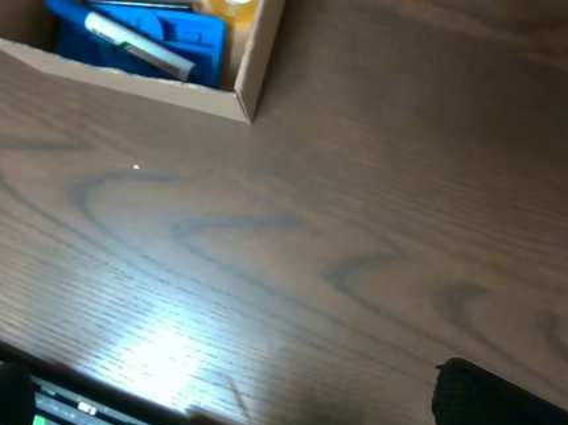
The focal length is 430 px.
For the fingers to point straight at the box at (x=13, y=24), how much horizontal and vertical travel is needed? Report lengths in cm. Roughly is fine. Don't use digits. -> sixteen centimetres left; eight centimetres up
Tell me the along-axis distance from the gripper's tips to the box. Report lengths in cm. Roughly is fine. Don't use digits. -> twenty-eight centimetres
